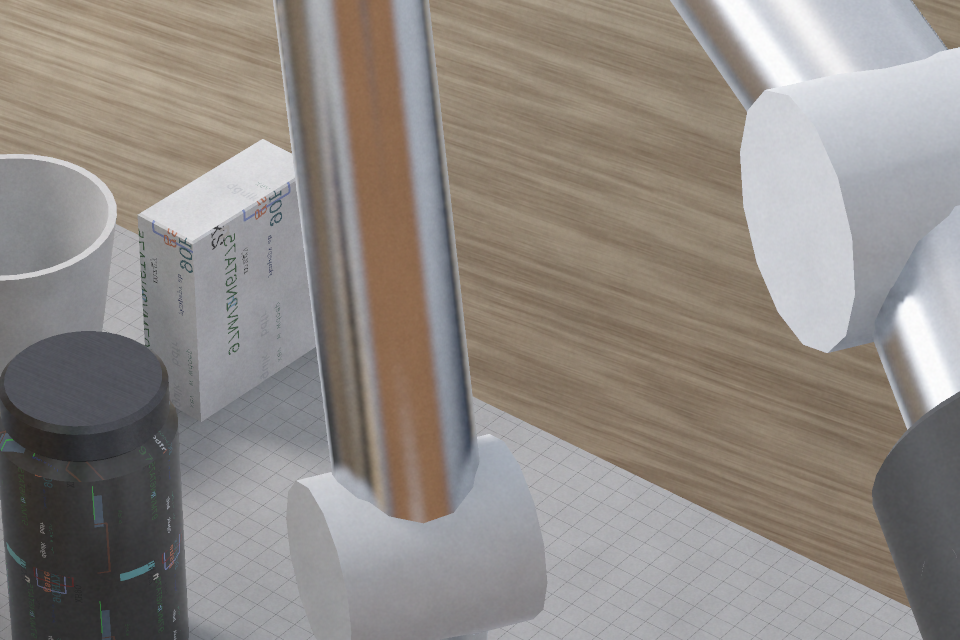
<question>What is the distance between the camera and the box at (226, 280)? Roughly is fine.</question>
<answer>154 centimeters</answer>
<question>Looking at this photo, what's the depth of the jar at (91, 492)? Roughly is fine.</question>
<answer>138 centimeters</answer>
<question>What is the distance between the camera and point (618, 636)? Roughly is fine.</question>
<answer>147 centimeters</answer>
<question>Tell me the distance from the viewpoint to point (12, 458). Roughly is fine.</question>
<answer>139 centimeters</answer>
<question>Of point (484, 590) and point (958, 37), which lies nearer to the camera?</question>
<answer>point (484, 590)</answer>
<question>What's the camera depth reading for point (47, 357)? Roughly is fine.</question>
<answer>140 centimeters</answer>
